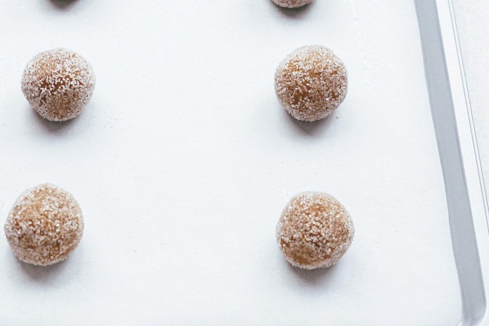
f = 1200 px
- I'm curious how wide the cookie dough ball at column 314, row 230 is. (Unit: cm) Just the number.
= 3.7
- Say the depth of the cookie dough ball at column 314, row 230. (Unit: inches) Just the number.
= 22.4
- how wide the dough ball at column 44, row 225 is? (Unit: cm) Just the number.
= 3.9
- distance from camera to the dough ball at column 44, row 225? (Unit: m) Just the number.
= 0.567
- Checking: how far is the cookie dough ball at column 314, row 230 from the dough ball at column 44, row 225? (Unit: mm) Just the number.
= 127
